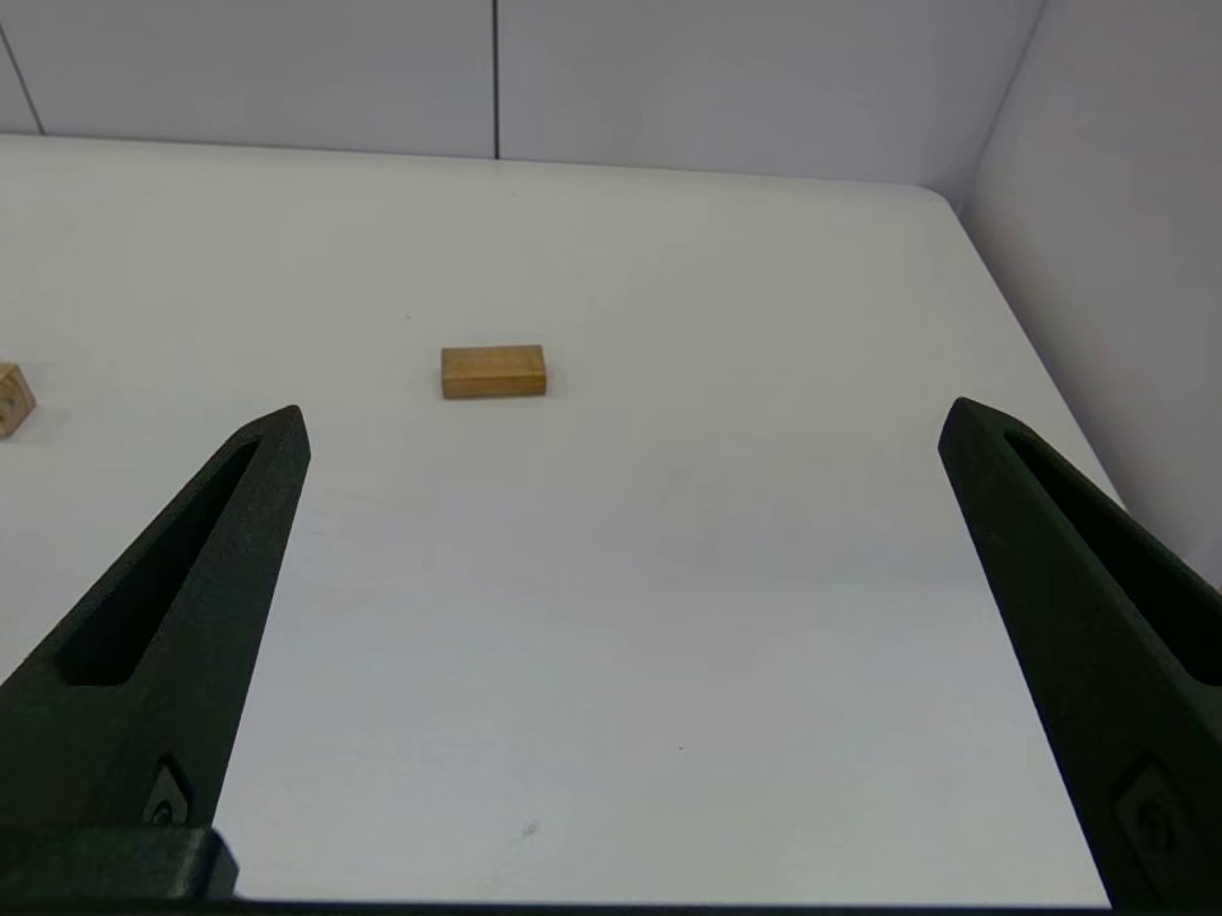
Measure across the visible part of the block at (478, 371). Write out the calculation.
Real span ≈ 5.6 cm
Edge pixels: (442, 373), (544, 369)
Span in pixels = sqrt((544 - 442)^2 + (373 - 369)^2) = 102 px
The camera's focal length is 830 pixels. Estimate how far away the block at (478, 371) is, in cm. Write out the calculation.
Distance = focal length * real span / span in pixels = 830 * 5.6 / 102 = 45.6 cm
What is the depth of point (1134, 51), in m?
0.475
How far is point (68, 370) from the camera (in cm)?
46.9
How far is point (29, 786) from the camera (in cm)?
6.3
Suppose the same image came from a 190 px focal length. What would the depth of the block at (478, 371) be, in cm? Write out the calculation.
Distance = focal length * real span / span in pixels = 190 * 5.6 / 102 = 10.4 cm
